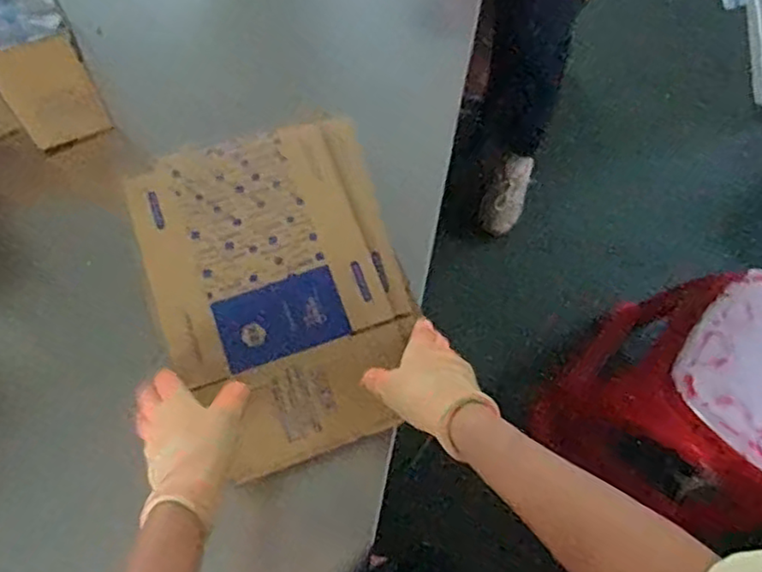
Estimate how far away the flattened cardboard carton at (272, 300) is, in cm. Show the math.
Endpoints: (217, 144), (329, 452)
Real size ≈ 32.0 cm
Apparent size = √((329 - 217)² + (452 - 144)²) = 328 px
Focal length ≈ 660 px
Distance from the camera = focal length · real size / apparent size = 660 · 32.0 / 328 = 64.4 cm
